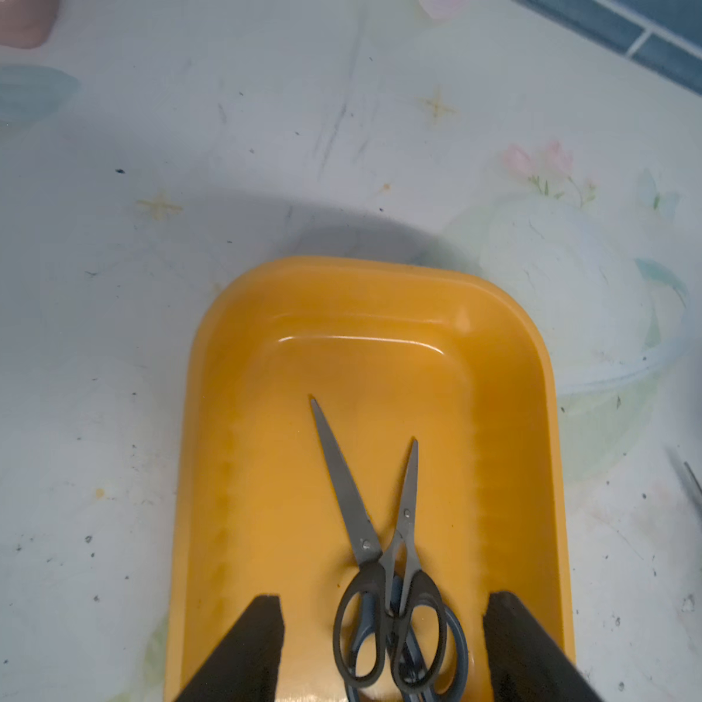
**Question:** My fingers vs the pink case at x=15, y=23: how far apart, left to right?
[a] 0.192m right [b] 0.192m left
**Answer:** [b]

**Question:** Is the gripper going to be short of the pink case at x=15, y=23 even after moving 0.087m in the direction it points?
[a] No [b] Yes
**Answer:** [b]

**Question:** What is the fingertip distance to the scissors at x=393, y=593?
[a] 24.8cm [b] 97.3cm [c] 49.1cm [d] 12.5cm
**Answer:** [d]

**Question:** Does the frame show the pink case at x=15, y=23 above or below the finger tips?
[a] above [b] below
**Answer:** [a]

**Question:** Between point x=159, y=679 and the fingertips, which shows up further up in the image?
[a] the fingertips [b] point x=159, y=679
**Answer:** [a]

